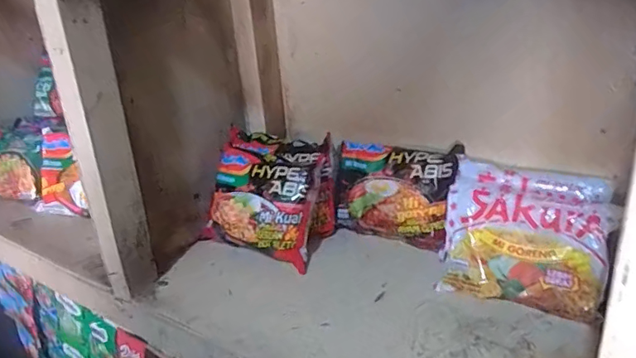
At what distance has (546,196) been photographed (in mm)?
418

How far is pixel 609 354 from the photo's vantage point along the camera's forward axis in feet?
0.694

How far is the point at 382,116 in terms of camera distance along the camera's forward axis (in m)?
0.533

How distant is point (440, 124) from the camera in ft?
1.644

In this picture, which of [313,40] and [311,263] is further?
[313,40]

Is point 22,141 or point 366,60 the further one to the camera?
point 22,141

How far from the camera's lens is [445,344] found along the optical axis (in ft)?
1.239

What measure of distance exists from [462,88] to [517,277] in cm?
18.6

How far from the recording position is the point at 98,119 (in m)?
0.410

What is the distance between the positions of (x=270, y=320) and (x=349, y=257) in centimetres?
11.5

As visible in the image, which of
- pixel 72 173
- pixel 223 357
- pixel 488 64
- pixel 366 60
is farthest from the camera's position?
pixel 72 173

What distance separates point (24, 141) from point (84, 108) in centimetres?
32.6

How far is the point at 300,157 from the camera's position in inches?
20.69

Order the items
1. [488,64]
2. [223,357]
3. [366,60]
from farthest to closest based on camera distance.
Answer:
[366,60] → [488,64] → [223,357]

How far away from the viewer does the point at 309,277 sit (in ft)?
1.556

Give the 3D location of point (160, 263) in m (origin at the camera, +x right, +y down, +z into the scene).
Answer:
(-0.161, 0.086, 0.506)

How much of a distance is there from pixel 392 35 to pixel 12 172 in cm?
53.6

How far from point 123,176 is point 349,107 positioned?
24.8 cm

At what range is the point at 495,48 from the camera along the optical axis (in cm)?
45.3

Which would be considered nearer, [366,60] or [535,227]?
[535,227]

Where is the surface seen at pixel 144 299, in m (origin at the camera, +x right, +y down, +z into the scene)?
(-0.159, 0.111, 0.454)

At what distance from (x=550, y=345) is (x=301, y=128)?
13.50 inches

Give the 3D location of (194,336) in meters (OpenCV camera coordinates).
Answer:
(-0.104, 0.132, 0.415)
